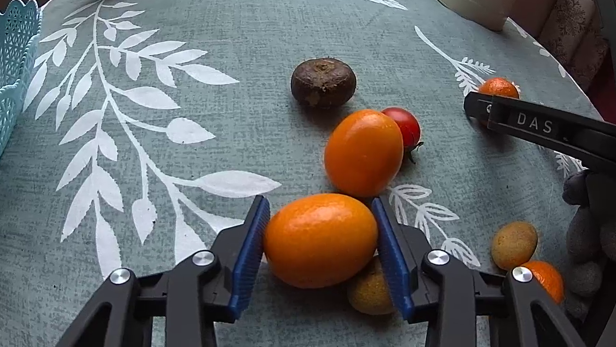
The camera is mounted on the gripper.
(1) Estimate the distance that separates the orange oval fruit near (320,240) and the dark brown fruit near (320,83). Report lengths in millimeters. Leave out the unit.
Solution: 95
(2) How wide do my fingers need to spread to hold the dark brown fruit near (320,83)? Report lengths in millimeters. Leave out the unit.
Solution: 39
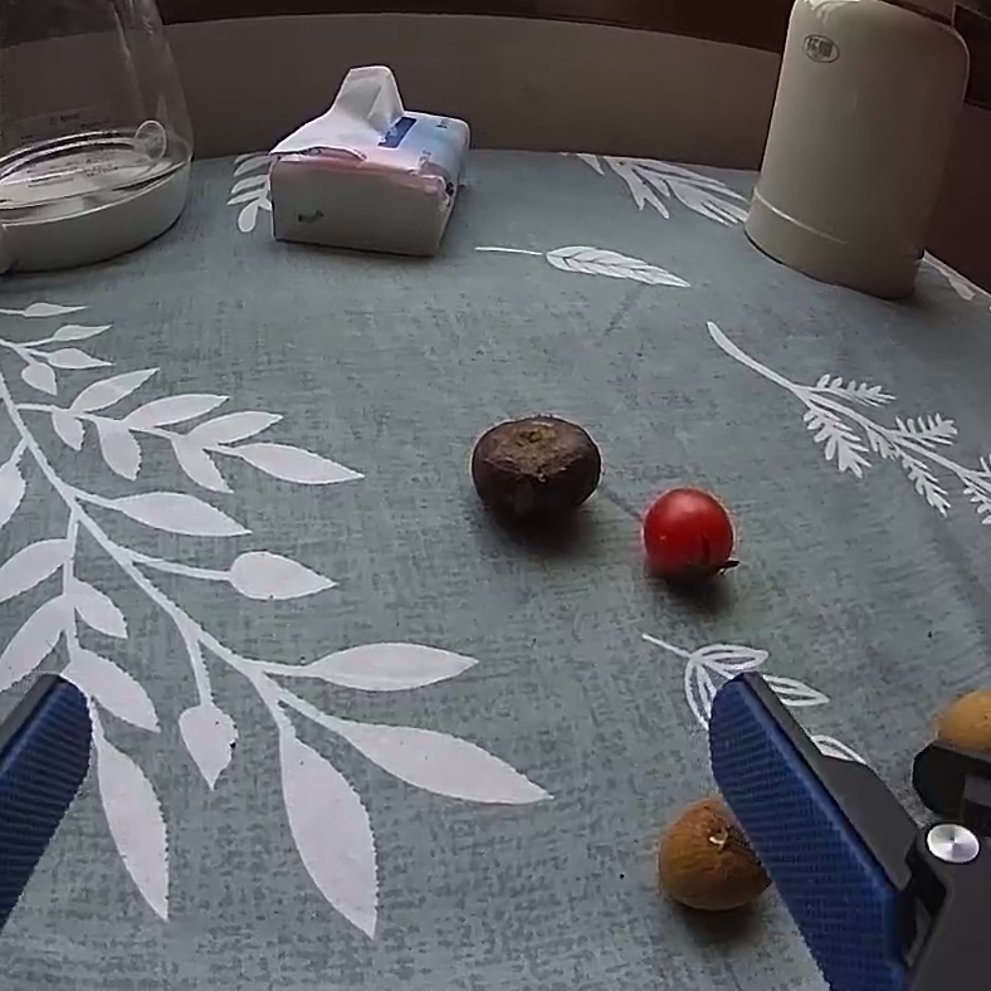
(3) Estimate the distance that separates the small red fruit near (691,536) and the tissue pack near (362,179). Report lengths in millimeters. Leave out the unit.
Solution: 259
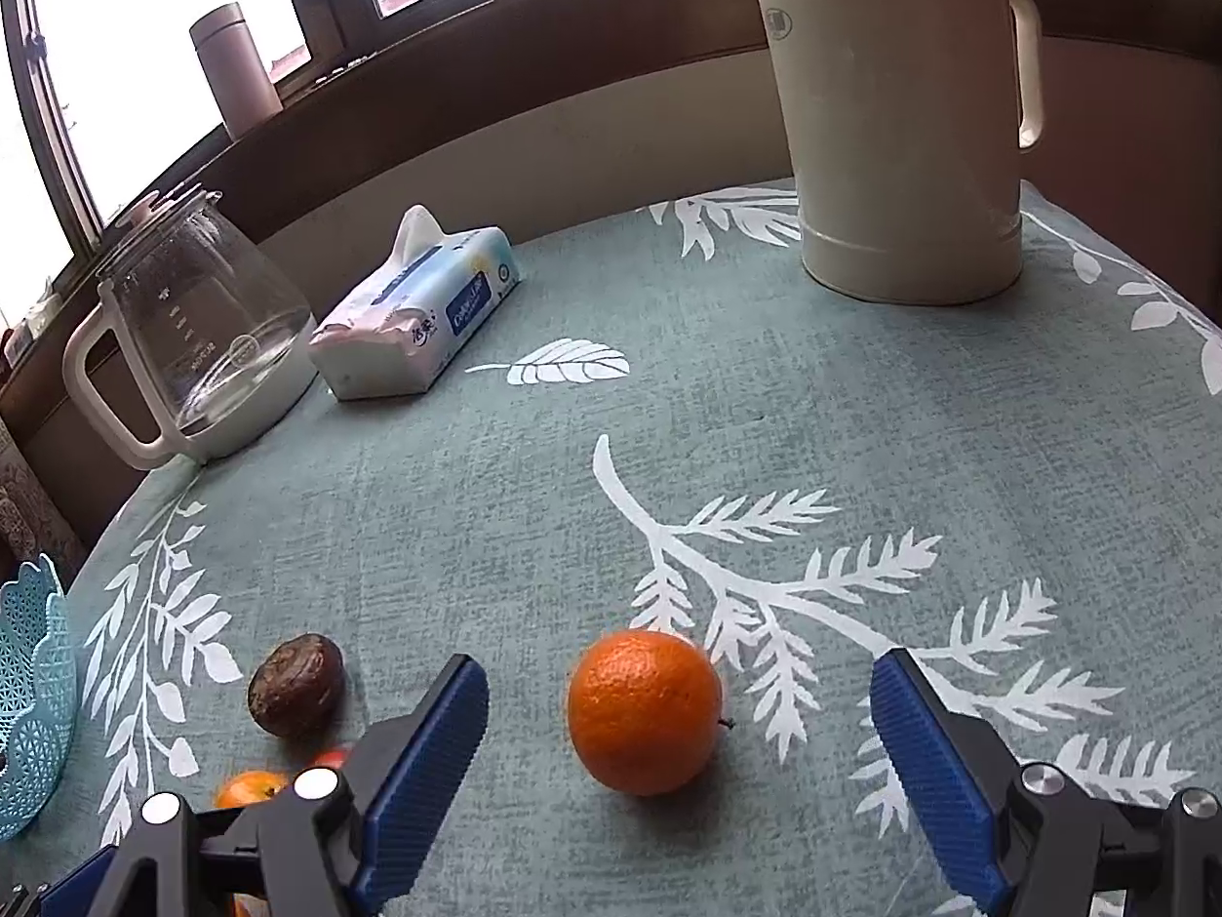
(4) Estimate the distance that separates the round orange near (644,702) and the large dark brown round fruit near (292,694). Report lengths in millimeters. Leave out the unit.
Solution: 128
